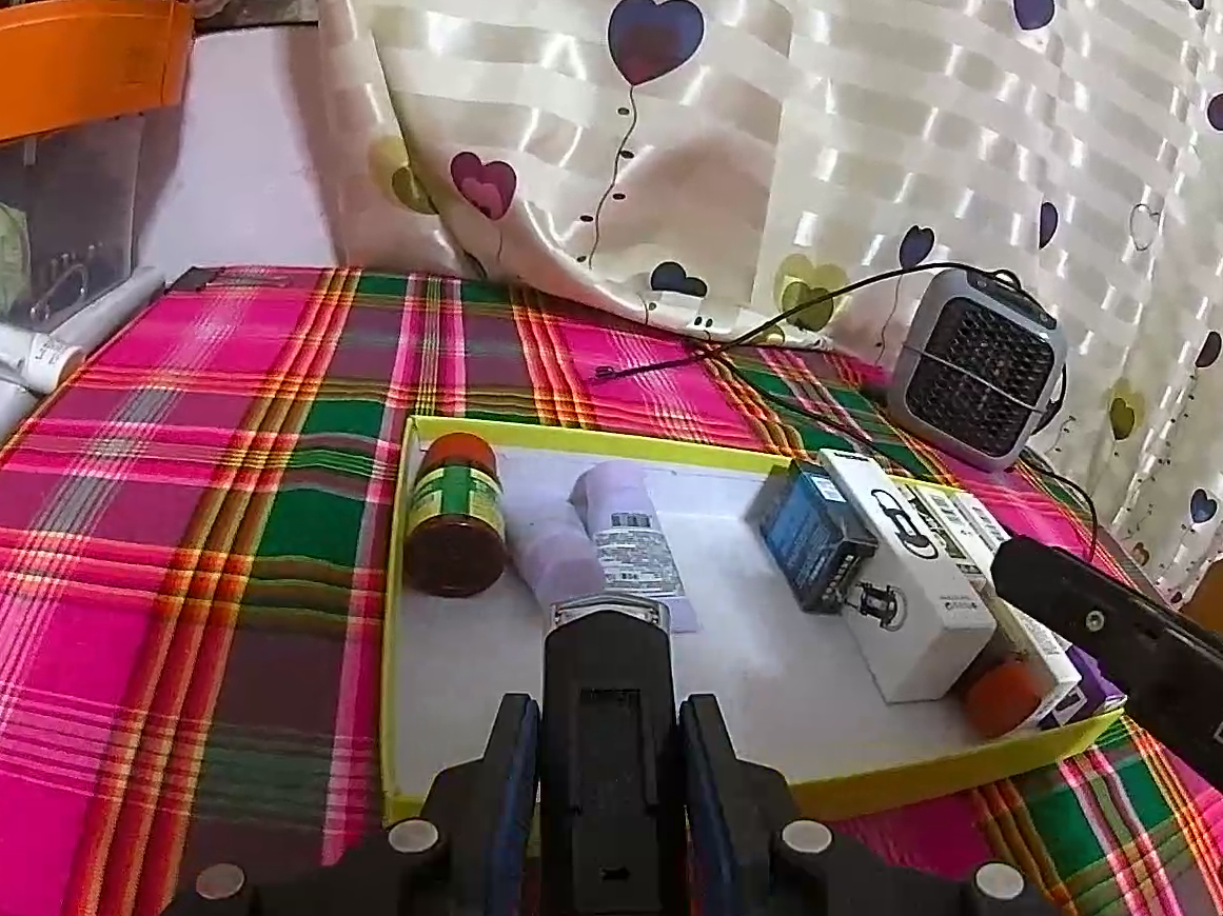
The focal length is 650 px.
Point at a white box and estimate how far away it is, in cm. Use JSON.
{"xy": [918, 619], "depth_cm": 20.1}
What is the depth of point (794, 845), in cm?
7.5
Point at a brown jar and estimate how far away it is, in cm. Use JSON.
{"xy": [455, 529], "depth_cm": 18.9}
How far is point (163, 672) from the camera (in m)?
0.155
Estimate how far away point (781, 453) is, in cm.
35.6
